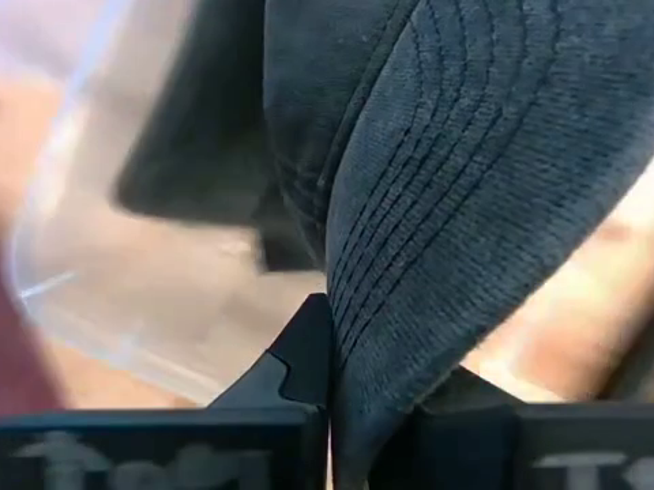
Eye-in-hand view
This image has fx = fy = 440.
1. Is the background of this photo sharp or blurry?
The background is blurry.
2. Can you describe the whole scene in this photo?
A dark grey cap with rows of stitching on its brim is at the gripper's jaws, seen close up. Behind it are a clear, see-through container and a warm tan or orange-brown surface, both out of focus.
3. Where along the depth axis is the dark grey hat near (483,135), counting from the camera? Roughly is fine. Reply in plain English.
It's roughly 7 cm from the lens.
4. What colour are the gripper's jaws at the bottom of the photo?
The gripper's jaws are black.
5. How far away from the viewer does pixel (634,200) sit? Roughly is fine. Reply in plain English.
It's about 33 cm away.
